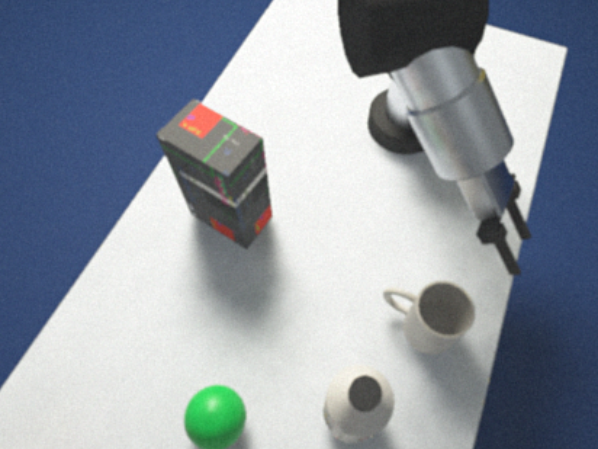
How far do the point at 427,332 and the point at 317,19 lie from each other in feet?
1.99

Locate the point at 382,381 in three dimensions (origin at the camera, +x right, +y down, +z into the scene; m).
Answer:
(0.081, 0.151, 0.456)

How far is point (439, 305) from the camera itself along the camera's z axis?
598 millimetres

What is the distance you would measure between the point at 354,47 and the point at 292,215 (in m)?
0.32

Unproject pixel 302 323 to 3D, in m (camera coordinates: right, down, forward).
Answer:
(0.005, 0.124, 0.597)

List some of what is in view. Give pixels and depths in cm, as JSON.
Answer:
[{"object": "ball", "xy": [215, 417], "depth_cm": 48.6}, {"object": "bottle", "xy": [357, 403], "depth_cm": 41.5}, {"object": "mug", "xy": [437, 311], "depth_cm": 59.7}]

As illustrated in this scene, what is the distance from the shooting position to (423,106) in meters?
0.39

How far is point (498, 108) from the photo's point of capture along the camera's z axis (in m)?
0.40

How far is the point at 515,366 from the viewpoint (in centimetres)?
123.7

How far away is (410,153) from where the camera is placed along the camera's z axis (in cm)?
70.8

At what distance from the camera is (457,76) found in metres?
0.37

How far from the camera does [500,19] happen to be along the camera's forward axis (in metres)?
1.87

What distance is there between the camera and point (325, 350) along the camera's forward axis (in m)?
0.58
